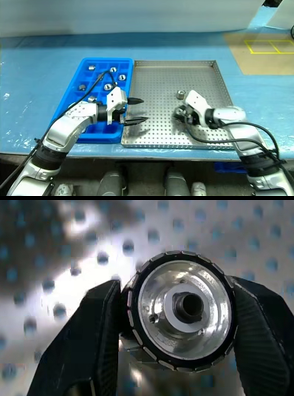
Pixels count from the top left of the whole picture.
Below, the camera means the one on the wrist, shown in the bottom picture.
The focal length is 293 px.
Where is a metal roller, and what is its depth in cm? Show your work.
Position in the image: (182, 311)
Edge pixels: (178, 369), (182, 251)
Span in the image = √((182 − 178)² + (369 − 251)²) = 118 px
Physical span ≈ 3.8 cm
Depth = focal length × physical span / span in the image = 293 × 3.8 / 118 = 9.4 cm
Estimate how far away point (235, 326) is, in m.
0.09
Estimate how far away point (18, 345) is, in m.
0.13
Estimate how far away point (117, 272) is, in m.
0.15
